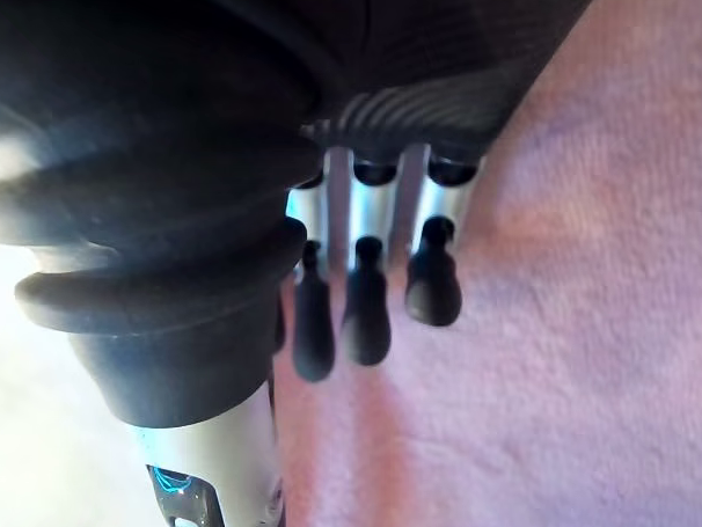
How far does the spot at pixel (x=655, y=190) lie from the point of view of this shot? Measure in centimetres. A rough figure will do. 11 cm
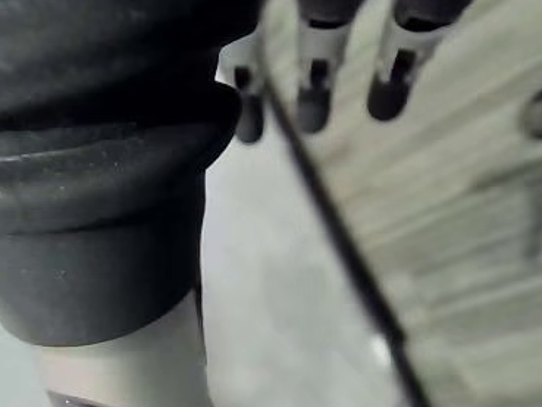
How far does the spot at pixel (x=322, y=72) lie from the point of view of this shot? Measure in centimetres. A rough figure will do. 16 cm
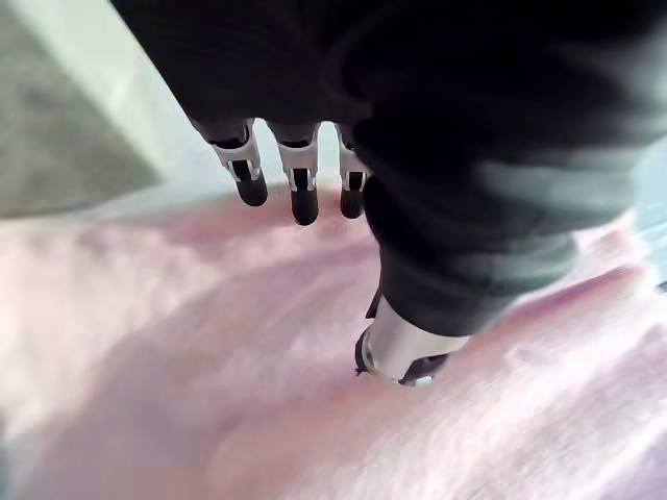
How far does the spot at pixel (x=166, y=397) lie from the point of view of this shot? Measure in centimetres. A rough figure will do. 16 cm
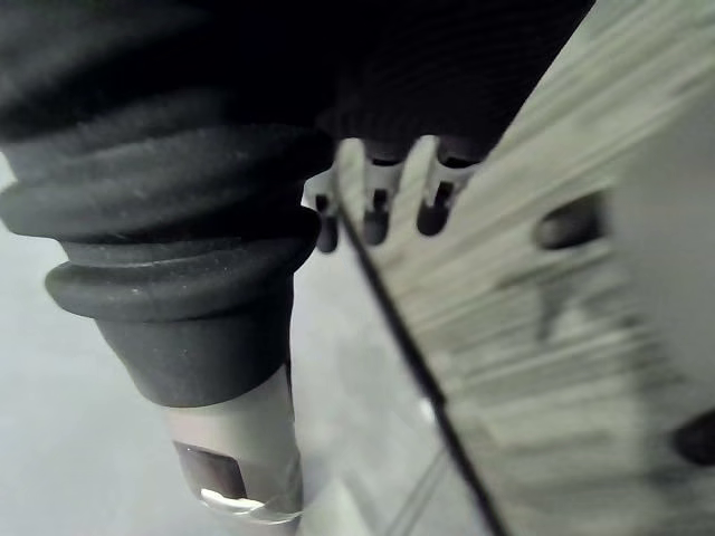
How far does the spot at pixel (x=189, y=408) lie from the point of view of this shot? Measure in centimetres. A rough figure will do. 7 cm
